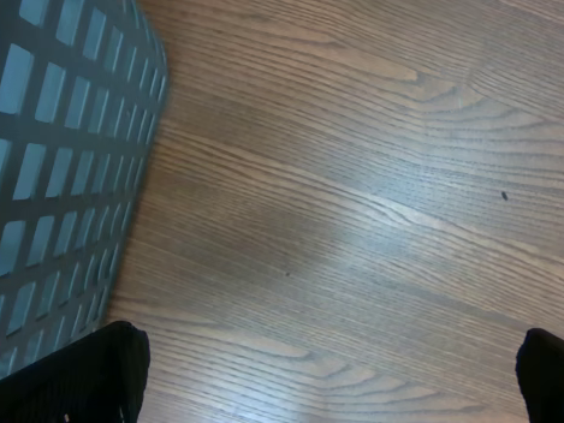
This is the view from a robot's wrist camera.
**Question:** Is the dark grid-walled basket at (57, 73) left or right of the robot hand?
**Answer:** Left

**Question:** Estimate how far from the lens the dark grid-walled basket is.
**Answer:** Approx. 18 cm

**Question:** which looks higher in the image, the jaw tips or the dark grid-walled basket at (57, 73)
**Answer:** The dark grid-walled basket at (57, 73)

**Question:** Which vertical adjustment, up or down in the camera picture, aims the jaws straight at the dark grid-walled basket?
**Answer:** Up

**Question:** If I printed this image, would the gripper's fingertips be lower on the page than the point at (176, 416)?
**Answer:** No

